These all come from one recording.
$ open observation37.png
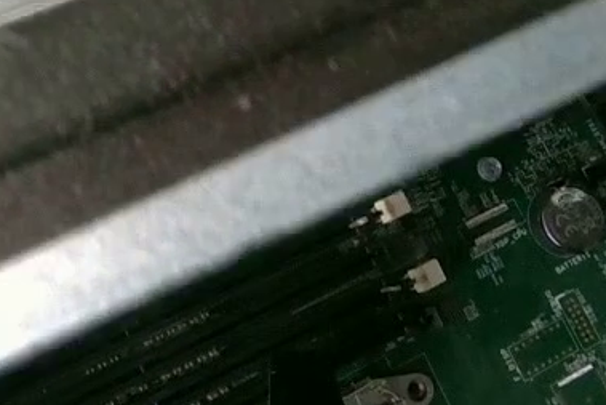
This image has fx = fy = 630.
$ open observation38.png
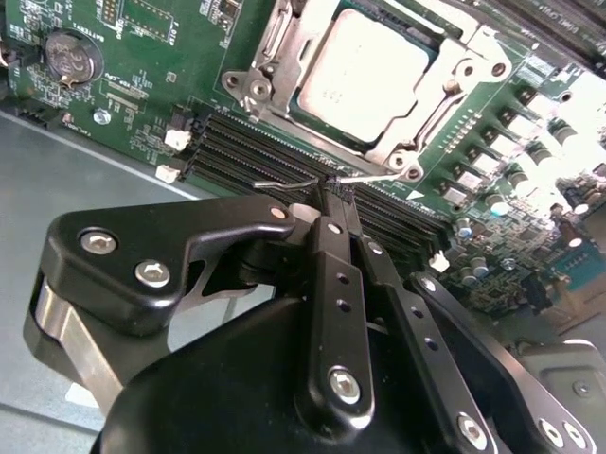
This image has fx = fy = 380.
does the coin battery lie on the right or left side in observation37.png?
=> Right.
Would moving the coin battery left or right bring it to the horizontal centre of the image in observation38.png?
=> Right.
